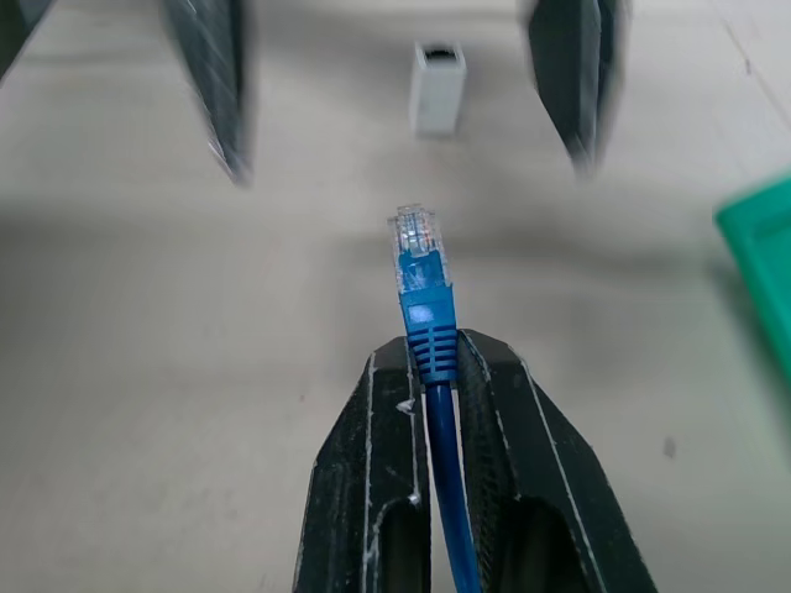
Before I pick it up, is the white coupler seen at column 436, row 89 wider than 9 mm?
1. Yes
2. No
1.
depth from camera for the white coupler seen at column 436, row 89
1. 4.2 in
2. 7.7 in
2.
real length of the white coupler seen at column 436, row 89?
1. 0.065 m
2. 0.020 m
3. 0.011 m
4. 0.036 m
4.
